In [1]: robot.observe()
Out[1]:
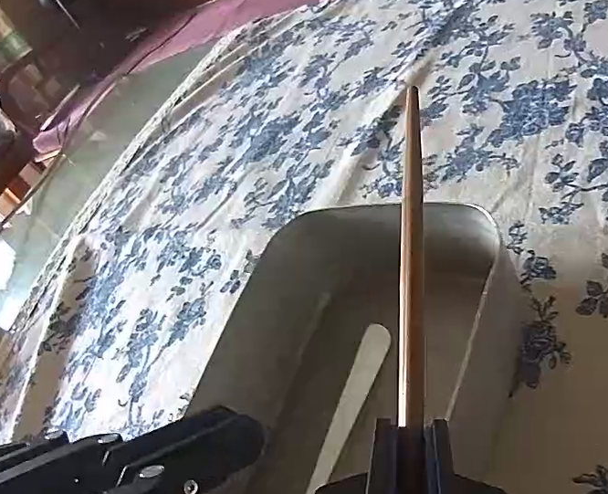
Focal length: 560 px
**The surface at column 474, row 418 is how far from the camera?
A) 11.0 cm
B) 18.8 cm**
B)

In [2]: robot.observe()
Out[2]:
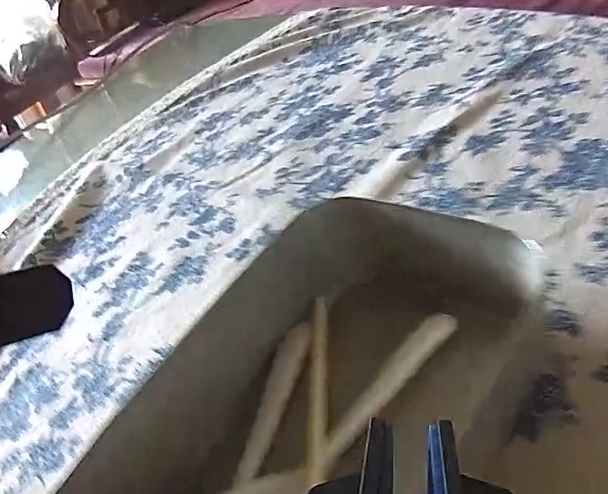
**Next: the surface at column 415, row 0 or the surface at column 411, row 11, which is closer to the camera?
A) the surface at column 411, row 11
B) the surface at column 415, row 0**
A)

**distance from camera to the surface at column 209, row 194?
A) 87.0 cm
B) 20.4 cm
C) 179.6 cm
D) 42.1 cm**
D)

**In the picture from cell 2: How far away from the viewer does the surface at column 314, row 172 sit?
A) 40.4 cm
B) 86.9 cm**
A)

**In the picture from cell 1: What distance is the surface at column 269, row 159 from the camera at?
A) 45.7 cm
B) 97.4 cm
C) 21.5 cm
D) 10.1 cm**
A)

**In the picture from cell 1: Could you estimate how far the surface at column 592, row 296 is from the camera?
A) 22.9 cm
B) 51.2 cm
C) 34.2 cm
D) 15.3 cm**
A)

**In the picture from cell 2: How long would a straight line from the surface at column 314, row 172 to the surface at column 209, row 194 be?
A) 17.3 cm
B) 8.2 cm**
B)

